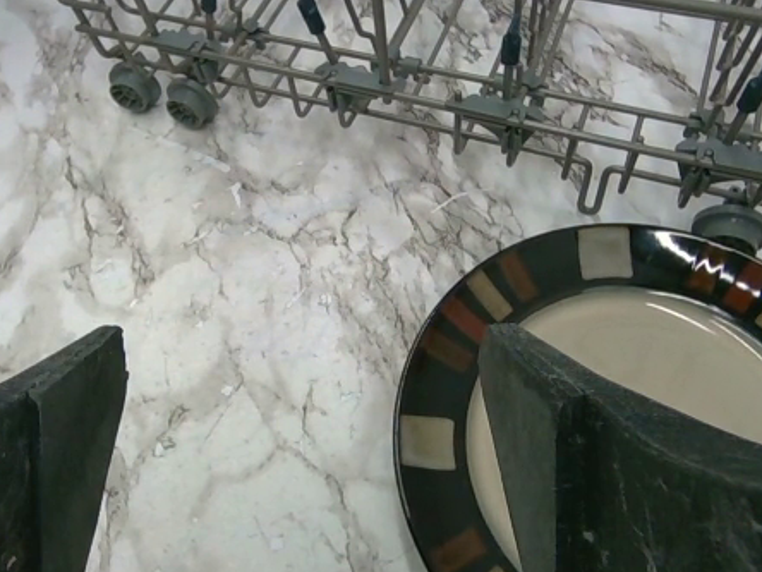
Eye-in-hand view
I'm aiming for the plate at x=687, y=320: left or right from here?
Right
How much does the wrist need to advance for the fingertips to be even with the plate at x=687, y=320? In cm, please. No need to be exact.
10 centimetres
